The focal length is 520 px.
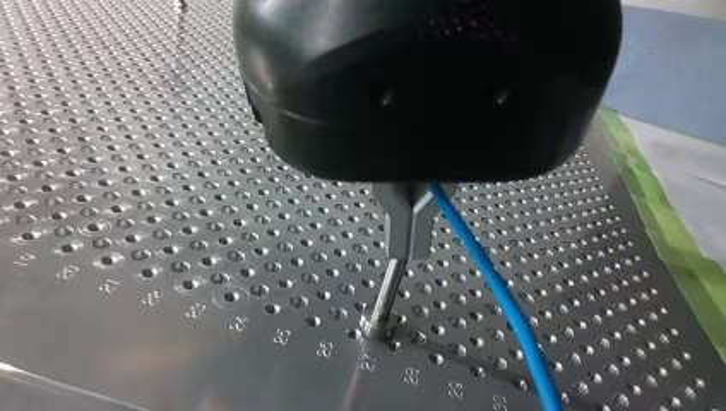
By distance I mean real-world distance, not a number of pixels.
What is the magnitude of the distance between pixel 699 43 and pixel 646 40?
4.39 inches

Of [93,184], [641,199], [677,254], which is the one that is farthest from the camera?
[641,199]

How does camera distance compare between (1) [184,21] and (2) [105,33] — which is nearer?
(2) [105,33]

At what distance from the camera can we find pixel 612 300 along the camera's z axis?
32.2 cm

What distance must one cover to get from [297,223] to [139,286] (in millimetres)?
100

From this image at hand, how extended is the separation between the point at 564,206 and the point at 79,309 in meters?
0.35

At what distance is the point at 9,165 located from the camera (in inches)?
11.58

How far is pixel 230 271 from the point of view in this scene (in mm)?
260

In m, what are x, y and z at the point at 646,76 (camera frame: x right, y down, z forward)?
(0.512, -0.269, 0.964)

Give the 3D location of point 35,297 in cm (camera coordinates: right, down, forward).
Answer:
(-13.9, 3.1, 21.7)

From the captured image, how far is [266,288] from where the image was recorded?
25.6cm

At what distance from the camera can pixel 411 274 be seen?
0.977 feet

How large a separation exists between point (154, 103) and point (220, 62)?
13.8 cm

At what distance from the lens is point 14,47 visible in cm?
43.5

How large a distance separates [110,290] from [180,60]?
1.109ft

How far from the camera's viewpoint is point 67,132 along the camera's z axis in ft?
1.11

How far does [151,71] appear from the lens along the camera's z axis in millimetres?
463

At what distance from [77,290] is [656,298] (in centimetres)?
33.0

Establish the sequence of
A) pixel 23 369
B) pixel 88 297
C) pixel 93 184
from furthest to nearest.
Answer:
pixel 93 184 → pixel 88 297 → pixel 23 369

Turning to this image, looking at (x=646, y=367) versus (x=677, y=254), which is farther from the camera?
(x=677, y=254)

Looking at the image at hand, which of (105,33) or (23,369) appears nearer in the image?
(23,369)

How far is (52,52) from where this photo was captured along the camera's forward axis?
44.4cm

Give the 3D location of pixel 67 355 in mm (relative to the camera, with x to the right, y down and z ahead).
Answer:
(-114, 51, 197)
